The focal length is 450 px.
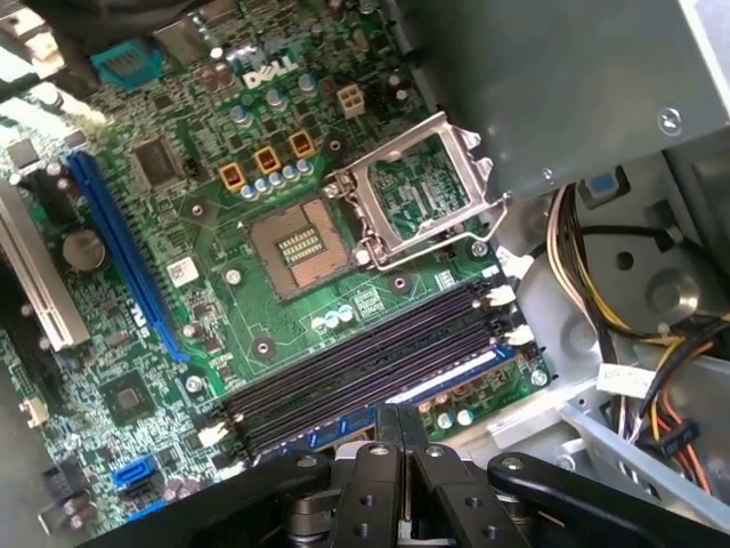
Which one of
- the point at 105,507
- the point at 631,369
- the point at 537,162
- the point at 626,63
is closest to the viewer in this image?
the point at 626,63

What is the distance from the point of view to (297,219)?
8.65 inches

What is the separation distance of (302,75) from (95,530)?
248 millimetres

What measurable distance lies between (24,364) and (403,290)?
0.183 meters

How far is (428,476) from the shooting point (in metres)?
0.102

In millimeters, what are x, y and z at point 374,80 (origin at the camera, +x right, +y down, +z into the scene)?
(4, -98, 220)

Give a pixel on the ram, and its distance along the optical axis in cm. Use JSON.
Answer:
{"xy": [452, 375], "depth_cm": 19.8}

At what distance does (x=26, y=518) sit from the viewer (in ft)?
0.657

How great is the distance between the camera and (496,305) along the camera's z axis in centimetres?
21.1

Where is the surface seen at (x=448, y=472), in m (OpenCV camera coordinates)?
(0.019, 0.045, 0.105)

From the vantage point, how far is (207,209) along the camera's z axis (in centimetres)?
22.1

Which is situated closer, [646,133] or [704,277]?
[646,133]

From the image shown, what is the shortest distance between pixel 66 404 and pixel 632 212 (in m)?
0.306

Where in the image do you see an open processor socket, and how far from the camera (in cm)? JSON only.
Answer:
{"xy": [298, 247], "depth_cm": 22.2}

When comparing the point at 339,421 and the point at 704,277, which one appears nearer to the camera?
the point at 339,421

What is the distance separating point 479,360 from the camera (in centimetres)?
19.9

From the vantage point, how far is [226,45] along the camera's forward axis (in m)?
0.218

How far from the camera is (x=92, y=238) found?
213mm

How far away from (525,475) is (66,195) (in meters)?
0.228
